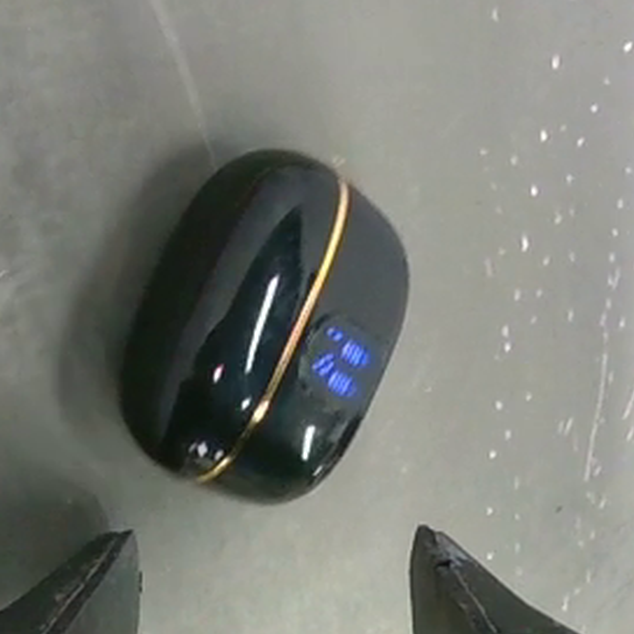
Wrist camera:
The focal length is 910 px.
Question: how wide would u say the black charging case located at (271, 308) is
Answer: Something like 1.6 inches.

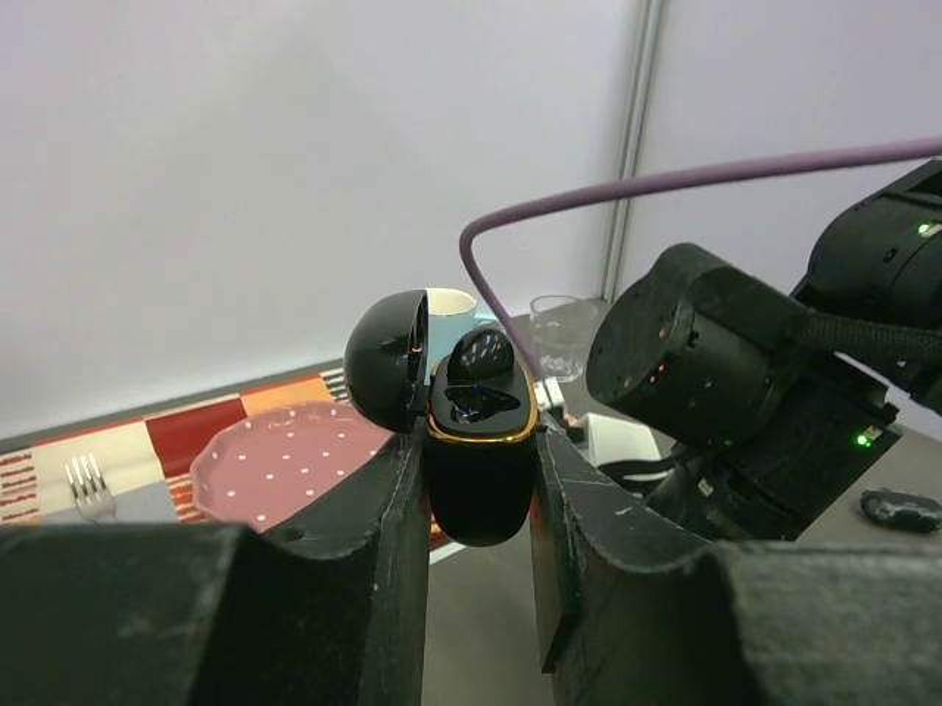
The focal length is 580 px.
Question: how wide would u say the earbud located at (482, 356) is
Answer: Something like 0.6 inches.

